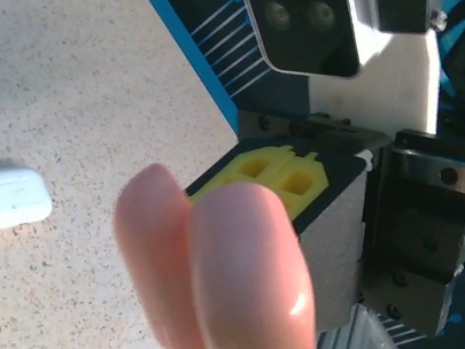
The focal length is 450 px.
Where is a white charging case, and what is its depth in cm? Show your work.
Pixel: (6, 195)
Edges: (0, 169), (13, 226)
Size in pixels = sqrt((13 - 0)^2 + (226 - 169)^2) = 58 px
True size: about 4.2 cm
Depth = focal length * true size / size in pixels = 450 * 4.2 / 58 = 32.6 cm
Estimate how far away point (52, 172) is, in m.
0.381
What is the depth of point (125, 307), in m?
0.389
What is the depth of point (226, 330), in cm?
7.3
